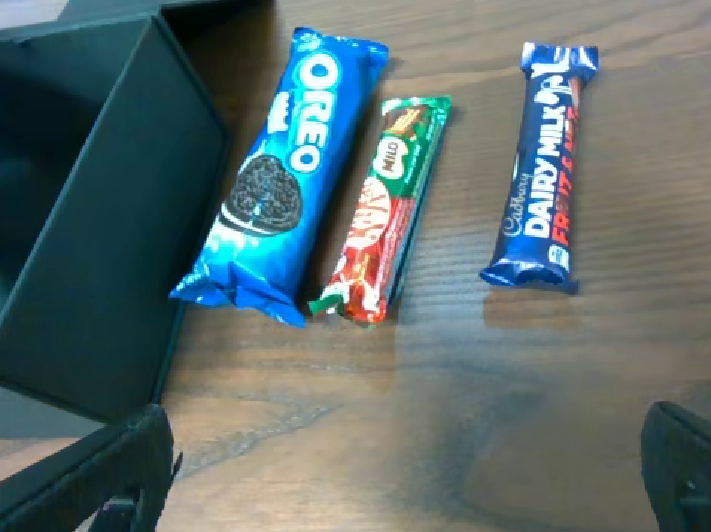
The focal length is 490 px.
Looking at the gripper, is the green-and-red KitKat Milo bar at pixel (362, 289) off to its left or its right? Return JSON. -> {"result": "left"}
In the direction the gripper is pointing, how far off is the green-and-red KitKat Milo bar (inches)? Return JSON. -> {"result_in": 4.0}
